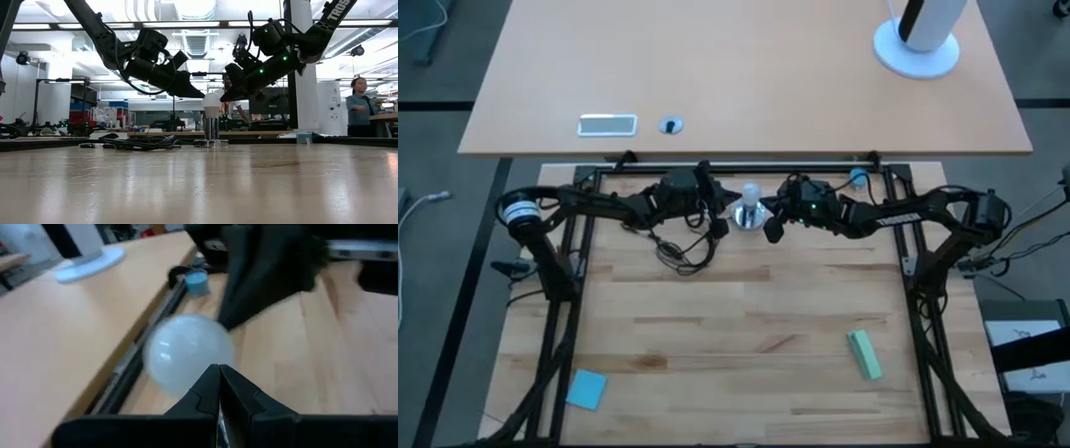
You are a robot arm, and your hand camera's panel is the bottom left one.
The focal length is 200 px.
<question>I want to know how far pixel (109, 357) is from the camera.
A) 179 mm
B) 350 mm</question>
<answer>B) 350 mm</answer>
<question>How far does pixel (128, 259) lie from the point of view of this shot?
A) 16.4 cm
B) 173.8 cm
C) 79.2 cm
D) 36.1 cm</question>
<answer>C) 79.2 cm</answer>
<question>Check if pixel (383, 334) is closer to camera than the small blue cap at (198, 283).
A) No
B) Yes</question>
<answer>B) Yes</answer>
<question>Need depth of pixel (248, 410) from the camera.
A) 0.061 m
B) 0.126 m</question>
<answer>A) 0.061 m</answer>
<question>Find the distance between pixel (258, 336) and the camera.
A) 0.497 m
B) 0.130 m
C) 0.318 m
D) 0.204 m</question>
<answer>C) 0.318 m</answer>
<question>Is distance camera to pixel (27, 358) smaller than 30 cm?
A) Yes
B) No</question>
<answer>B) No</answer>
